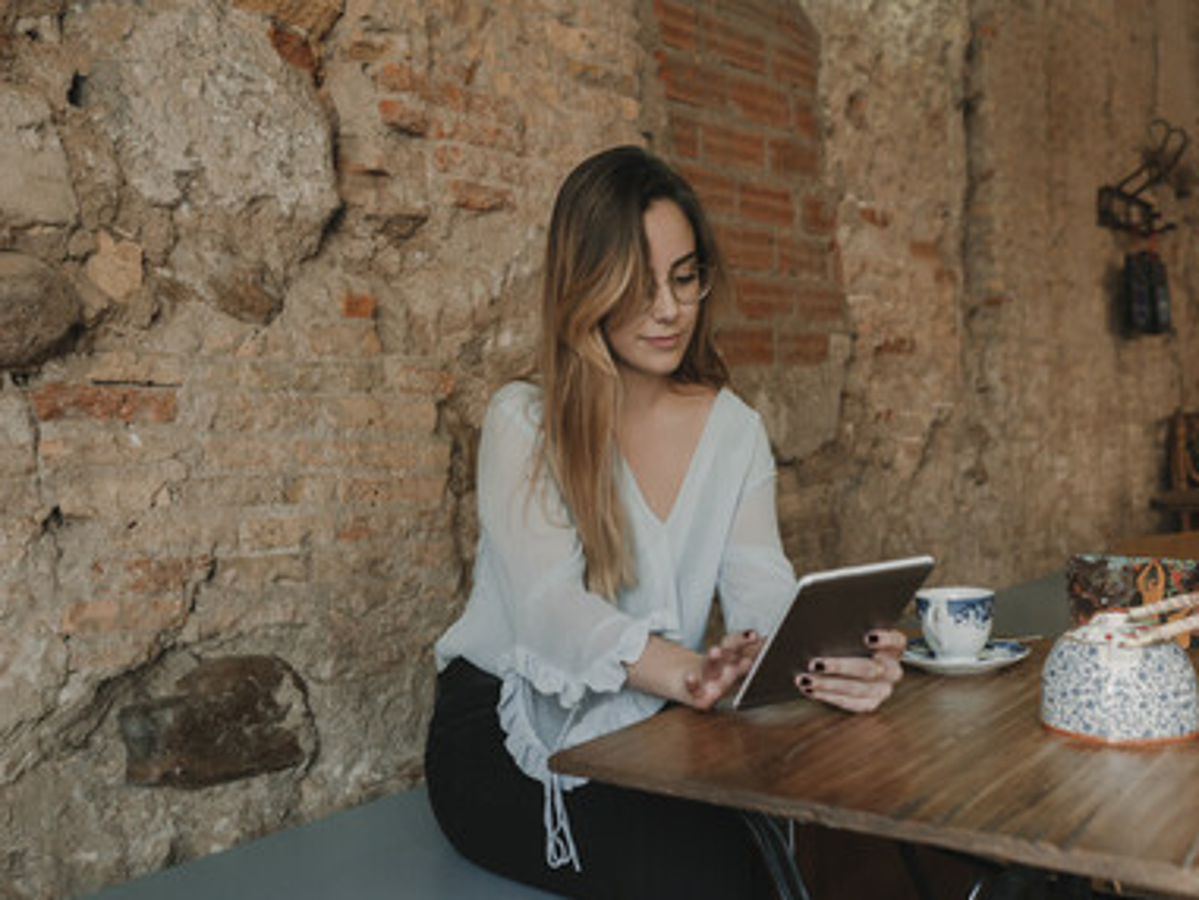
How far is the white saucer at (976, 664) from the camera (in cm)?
176.6
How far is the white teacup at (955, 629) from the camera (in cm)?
175.7
